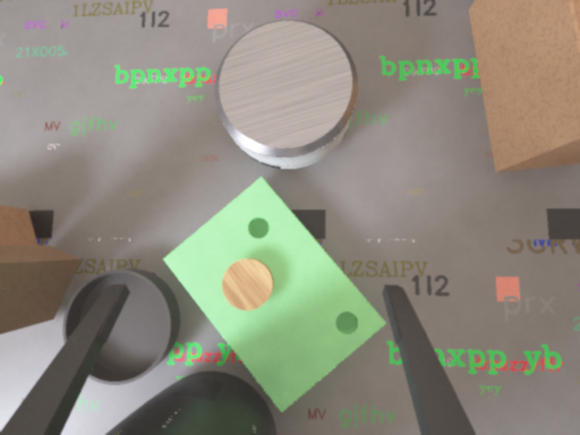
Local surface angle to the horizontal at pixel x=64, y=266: 90 deg
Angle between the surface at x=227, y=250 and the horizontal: 0 deg
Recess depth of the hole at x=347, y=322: 1 centimetre
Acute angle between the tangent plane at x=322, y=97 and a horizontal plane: 0 deg
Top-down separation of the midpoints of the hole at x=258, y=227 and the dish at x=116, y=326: 11 centimetres
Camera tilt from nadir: 7 deg
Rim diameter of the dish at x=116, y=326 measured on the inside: 7 centimetres
